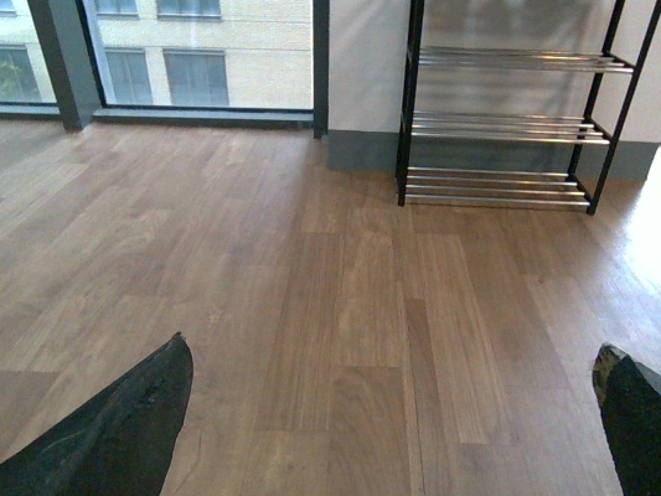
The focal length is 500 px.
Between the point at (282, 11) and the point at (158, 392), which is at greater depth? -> The point at (282, 11).
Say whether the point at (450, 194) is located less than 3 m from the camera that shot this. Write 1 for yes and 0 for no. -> 1
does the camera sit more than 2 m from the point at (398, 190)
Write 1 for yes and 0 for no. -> 0
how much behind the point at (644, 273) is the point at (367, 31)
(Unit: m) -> 0.25 m.
